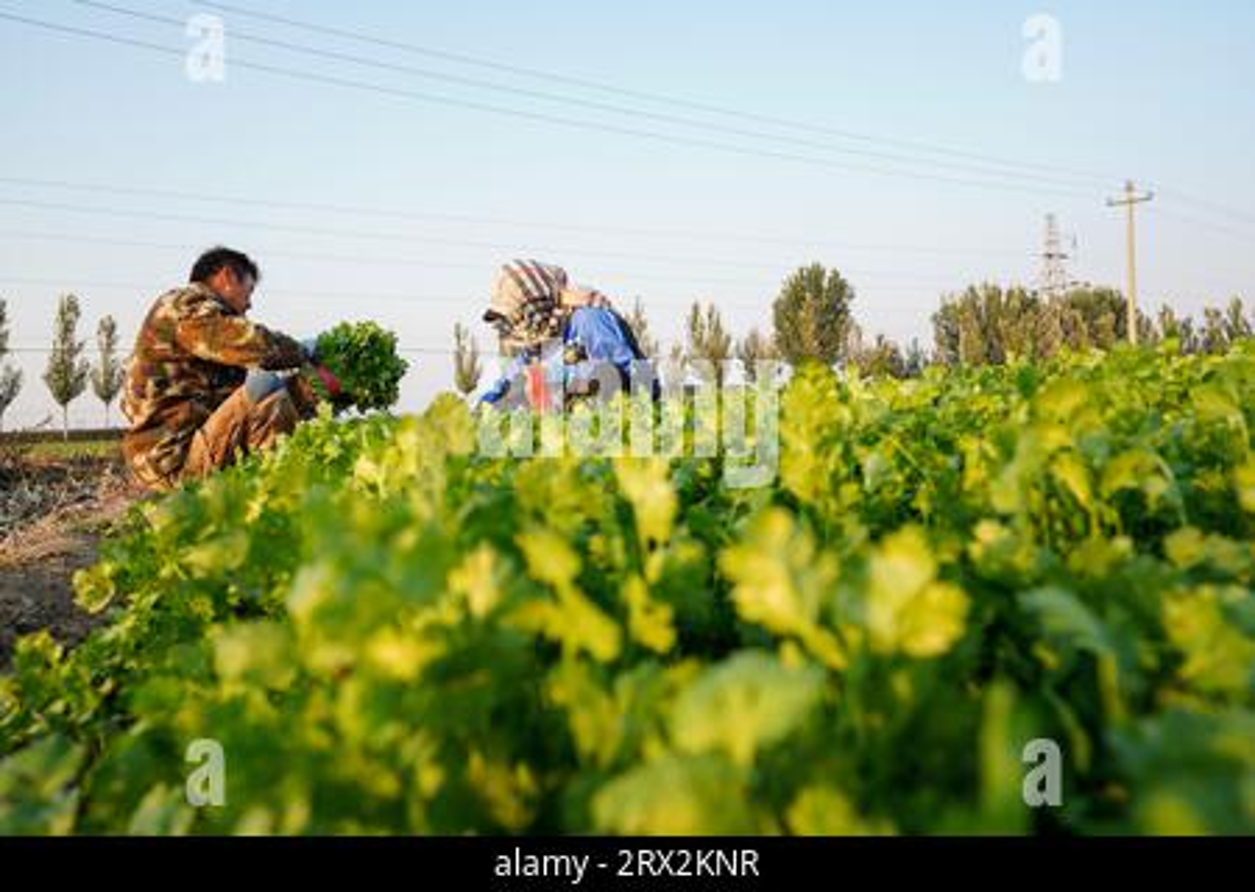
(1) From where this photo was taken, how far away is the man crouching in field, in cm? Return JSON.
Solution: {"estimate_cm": 482}
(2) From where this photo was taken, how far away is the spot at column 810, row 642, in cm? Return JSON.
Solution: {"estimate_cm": 194}
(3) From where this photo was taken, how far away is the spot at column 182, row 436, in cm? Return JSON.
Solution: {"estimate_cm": 470}
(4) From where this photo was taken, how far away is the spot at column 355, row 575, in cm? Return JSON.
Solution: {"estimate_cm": 194}
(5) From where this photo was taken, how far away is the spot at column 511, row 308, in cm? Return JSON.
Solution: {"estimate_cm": 545}
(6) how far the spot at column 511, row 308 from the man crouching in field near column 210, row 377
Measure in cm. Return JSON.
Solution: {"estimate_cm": 126}
